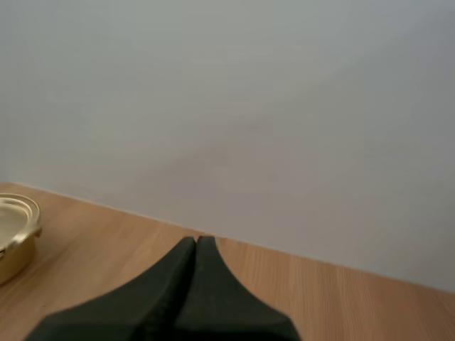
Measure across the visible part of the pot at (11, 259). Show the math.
Physical size ≈ 11.5 cm
Edge pixels: (20, 195), (20, 271)
Apparent size = 271 - 195 = 76 px
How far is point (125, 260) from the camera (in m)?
0.44
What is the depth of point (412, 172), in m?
0.40
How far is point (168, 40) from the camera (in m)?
0.40
